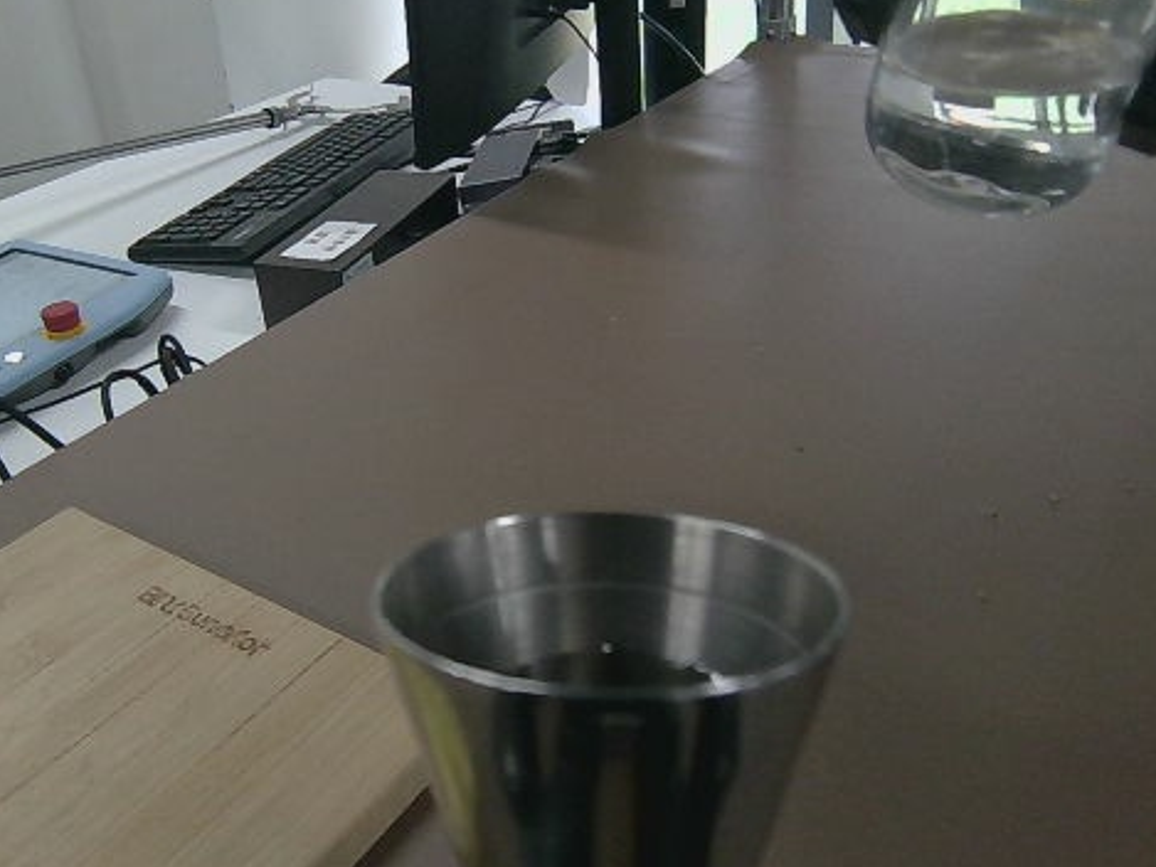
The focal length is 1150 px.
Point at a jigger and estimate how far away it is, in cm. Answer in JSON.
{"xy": [624, 644], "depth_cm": 13.3}
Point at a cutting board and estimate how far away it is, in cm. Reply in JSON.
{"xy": [104, 762], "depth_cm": 39.7}
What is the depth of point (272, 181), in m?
1.223
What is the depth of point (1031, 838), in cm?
36.3
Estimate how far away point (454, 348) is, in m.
0.686
